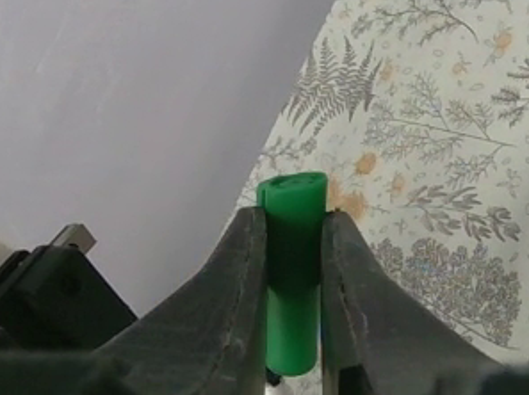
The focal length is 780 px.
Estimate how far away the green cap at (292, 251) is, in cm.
14.7
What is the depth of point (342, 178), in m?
0.643
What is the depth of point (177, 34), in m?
0.735
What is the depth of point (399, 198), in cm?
58.5
